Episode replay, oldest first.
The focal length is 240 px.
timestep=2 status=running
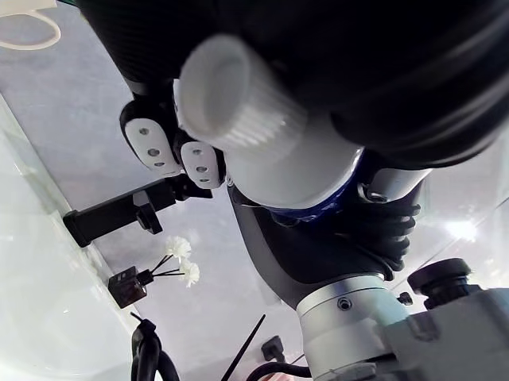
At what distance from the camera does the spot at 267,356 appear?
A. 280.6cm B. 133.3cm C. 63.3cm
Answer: C. 63.3cm
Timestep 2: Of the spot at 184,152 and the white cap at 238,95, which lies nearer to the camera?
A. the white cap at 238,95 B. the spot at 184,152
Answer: A. the white cap at 238,95
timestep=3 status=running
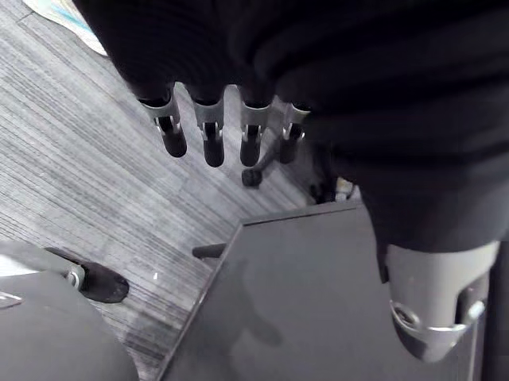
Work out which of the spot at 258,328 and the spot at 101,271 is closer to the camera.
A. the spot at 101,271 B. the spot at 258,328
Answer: B. the spot at 258,328
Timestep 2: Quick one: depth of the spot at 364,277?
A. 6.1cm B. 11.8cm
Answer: B. 11.8cm
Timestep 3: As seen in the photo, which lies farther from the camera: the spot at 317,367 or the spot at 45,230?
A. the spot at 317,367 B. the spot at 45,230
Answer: B. the spot at 45,230
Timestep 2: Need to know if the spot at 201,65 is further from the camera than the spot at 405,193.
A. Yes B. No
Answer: B. No
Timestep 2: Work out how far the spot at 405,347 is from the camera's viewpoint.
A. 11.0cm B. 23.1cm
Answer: A. 11.0cm
